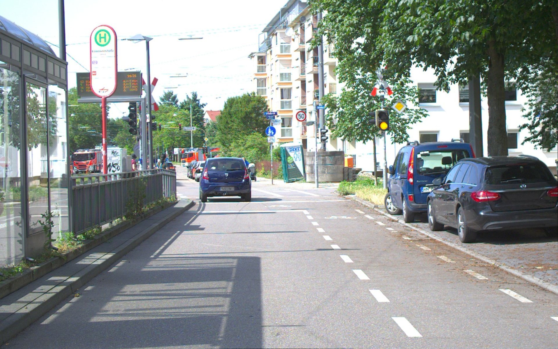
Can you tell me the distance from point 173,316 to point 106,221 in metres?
7.28

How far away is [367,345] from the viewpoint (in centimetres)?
819

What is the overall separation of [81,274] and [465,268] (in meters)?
5.31

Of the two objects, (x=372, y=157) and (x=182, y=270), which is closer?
(x=182, y=270)

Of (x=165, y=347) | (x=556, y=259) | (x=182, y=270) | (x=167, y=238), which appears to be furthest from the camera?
(x=167, y=238)

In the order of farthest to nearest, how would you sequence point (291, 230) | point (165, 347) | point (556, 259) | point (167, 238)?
point (291, 230) → point (167, 238) → point (556, 259) → point (165, 347)

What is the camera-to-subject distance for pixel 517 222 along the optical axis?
645 inches

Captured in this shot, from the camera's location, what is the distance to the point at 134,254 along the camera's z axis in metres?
15.5

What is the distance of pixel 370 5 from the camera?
28.6 meters

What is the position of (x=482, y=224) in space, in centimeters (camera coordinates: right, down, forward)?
(345, 90, 1672)

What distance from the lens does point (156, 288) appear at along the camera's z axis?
1169 cm

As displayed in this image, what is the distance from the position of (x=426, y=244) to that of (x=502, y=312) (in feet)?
25.8

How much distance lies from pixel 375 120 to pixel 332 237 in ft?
69.6

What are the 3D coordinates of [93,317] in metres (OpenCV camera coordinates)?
(-1.75, 1.38, 9.49)

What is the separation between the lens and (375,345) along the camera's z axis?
815 centimetres

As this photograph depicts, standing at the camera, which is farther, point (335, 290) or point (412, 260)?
point (412, 260)

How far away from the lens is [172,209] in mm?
26442

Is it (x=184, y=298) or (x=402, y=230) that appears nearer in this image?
(x=184, y=298)

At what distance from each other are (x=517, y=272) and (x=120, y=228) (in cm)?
744

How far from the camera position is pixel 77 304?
1028cm

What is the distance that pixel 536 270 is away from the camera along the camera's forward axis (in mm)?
13266

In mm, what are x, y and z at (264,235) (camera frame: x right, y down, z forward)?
(-254, 1256, 19470)

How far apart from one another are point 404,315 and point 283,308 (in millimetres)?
1245
